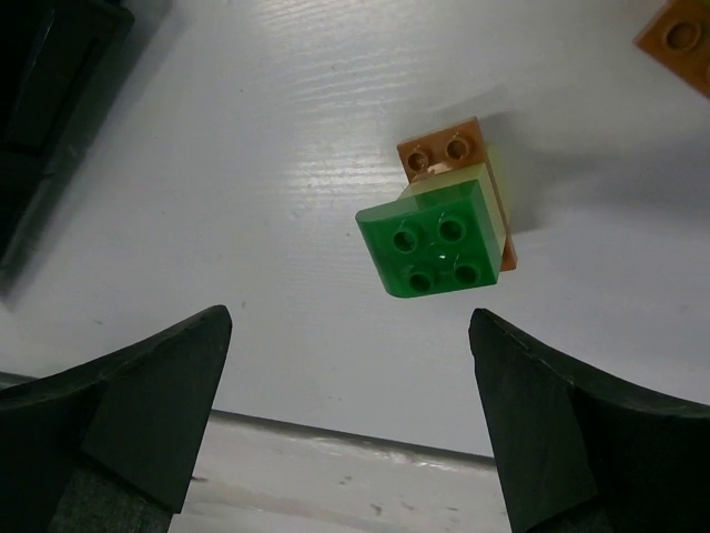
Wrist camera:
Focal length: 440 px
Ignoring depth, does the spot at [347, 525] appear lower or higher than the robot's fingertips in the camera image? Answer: Lower.
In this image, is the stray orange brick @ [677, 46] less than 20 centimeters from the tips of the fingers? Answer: Yes.
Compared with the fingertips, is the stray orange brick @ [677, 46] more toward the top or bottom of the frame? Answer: Top.
